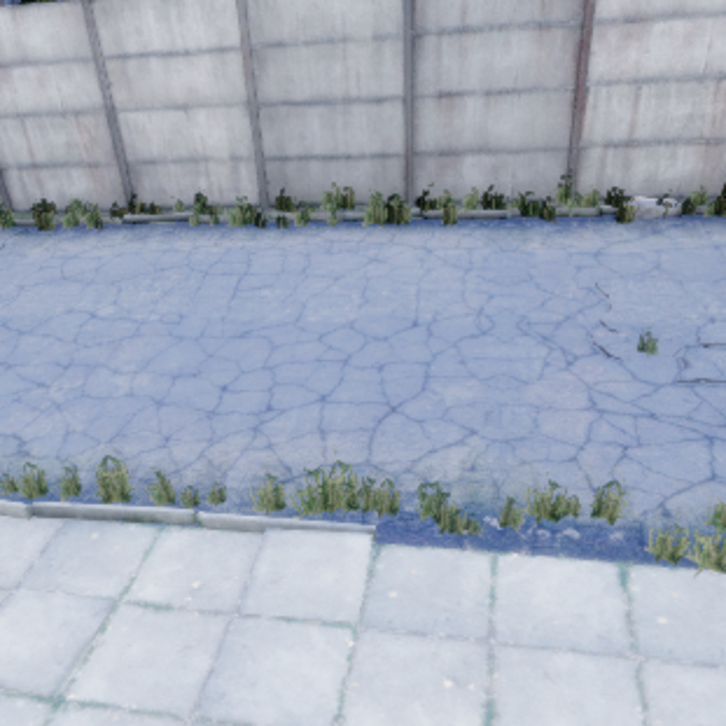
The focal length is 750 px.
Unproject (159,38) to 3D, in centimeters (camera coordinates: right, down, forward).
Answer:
(-376, -574, 1453)

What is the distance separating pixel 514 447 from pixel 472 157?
8.36m

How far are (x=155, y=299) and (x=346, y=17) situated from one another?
239 inches

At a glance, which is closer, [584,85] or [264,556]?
[264,556]

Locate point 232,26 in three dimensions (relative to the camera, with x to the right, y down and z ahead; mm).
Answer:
(-2380, -5783, 14264)

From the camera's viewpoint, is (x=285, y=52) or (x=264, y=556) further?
(x=285, y=52)

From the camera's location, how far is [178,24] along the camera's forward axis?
1438 cm

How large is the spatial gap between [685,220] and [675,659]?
32.1ft

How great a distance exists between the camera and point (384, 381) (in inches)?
352

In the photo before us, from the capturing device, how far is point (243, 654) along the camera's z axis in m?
5.27

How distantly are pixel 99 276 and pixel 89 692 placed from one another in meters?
8.95

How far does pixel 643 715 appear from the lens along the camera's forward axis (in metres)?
4.72

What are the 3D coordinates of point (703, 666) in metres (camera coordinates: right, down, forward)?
(2.36, 2.13, 5.07)

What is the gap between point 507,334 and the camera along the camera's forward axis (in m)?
9.88

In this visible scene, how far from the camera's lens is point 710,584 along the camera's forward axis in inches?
227

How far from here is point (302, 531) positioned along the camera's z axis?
6.40 m

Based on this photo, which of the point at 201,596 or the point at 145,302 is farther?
the point at 145,302

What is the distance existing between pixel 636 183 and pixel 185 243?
8.14m

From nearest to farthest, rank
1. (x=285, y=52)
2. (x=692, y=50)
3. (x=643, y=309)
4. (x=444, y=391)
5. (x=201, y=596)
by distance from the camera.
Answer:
(x=201, y=596) < (x=444, y=391) < (x=643, y=309) < (x=692, y=50) < (x=285, y=52)

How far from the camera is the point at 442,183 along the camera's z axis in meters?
14.9

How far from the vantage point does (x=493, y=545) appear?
6.28m

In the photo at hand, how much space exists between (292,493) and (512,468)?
2.14 meters

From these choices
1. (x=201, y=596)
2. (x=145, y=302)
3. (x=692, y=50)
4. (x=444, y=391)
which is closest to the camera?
(x=201, y=596)
